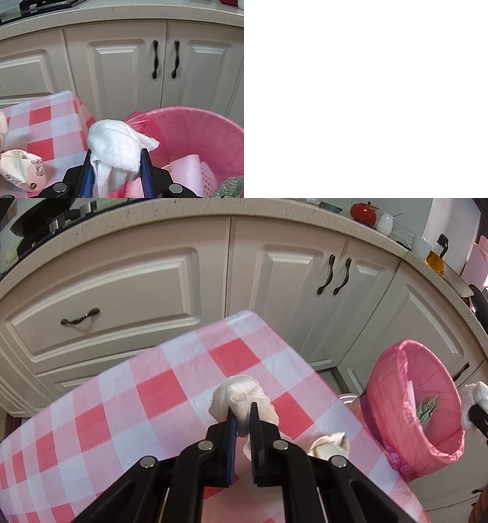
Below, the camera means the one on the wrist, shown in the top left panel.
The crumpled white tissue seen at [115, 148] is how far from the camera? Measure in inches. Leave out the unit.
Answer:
3.9
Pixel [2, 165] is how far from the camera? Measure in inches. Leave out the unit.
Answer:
8.2
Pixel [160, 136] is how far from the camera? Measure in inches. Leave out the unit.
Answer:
11.7
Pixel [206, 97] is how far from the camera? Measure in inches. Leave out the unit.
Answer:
24.5
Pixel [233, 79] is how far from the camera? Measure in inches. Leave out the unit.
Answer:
22.2
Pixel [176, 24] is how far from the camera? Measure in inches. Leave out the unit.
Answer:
18.3
